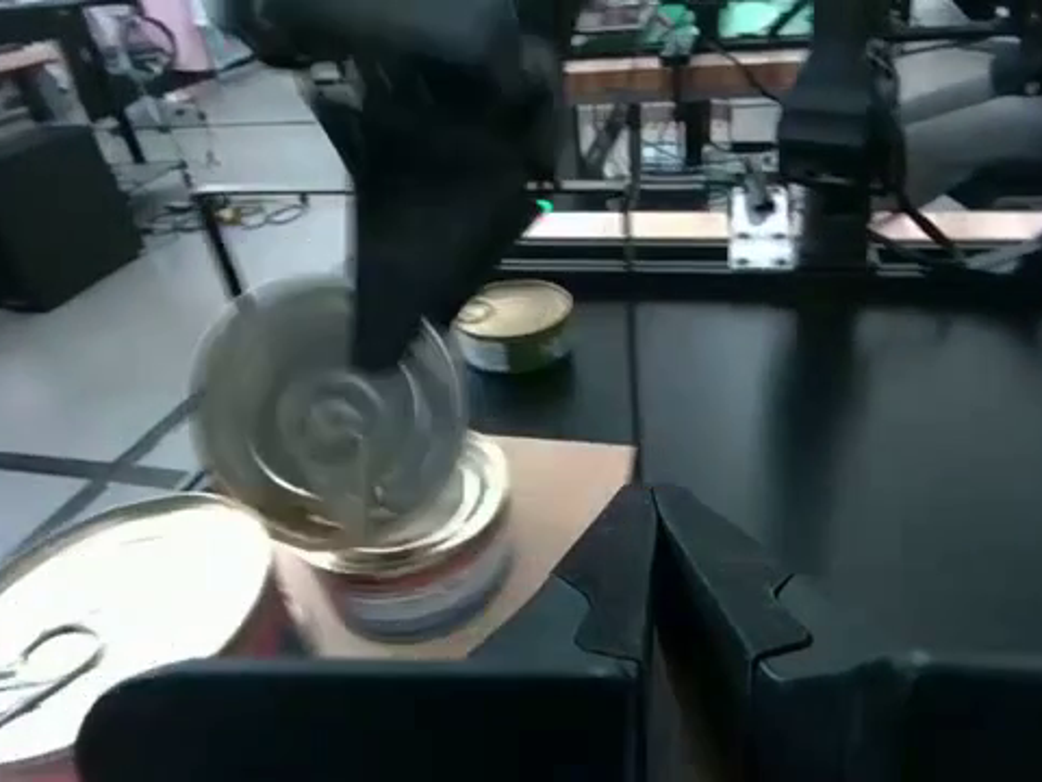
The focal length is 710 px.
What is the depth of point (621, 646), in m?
0.060
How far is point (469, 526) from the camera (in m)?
0.255
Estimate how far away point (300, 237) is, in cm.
322.3
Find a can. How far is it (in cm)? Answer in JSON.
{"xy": [513, 318], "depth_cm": 50.4}
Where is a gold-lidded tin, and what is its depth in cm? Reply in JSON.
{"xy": [407, 585], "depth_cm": 24.7}
